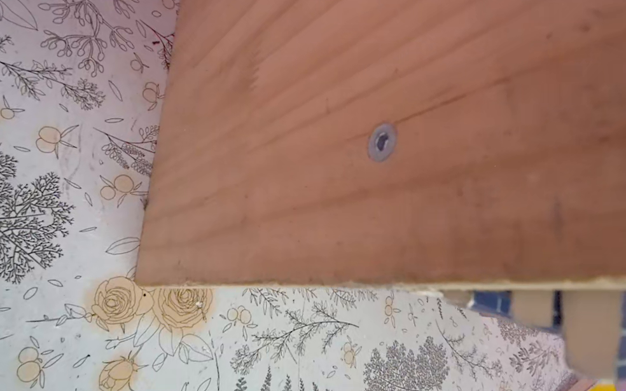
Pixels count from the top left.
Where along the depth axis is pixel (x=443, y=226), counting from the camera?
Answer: 0.094 meters
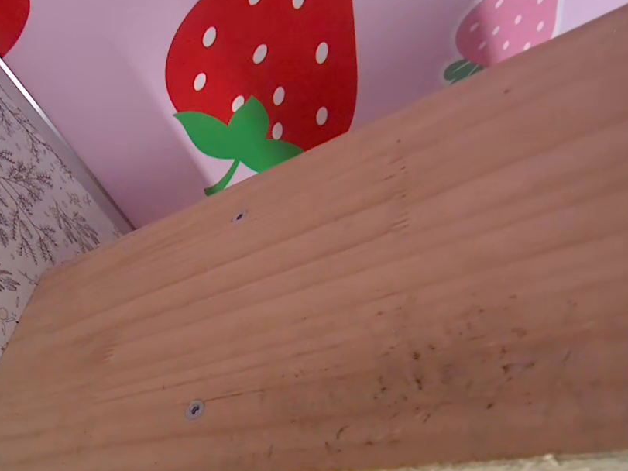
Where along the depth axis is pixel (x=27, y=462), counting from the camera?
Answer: 0.244 meters
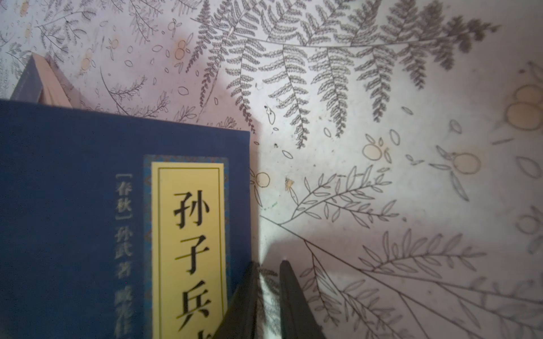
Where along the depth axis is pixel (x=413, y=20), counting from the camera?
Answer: 0.088 meters
